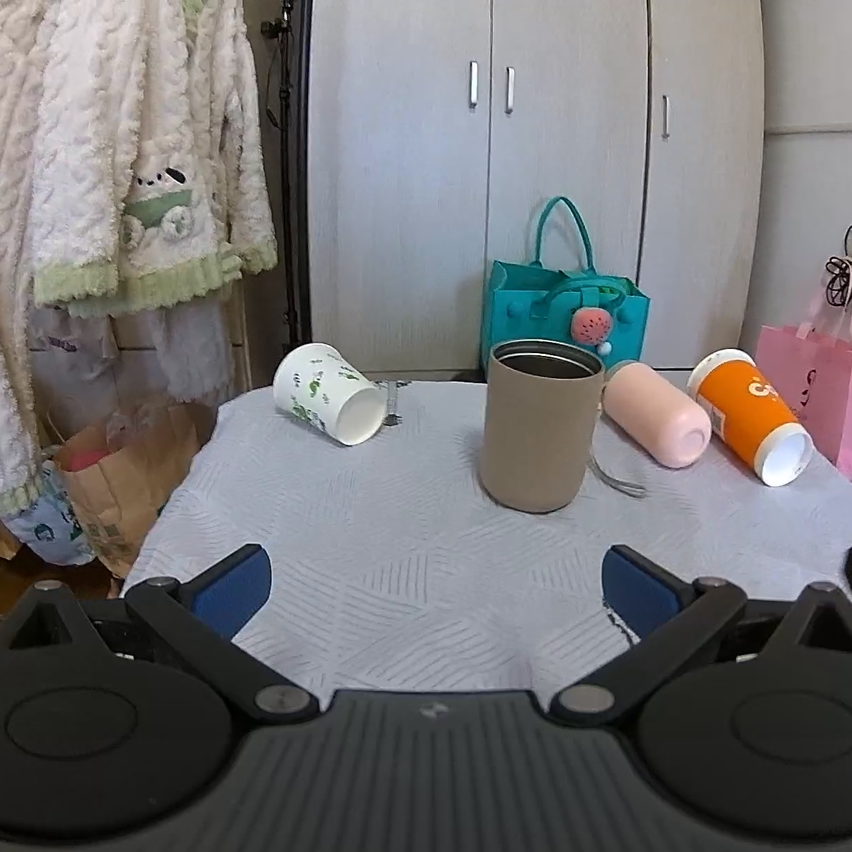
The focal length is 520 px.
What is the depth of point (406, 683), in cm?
22.1
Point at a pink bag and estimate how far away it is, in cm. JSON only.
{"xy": [819, 370], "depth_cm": 80.8}
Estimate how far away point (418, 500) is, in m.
0.359
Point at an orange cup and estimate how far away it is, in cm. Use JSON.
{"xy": [750, 418], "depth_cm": 39.8}
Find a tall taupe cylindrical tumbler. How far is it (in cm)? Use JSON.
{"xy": [542, 386], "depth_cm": 30.5}
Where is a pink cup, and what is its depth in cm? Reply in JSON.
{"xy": [642, 402], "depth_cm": 42.1}
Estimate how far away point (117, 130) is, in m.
0.470
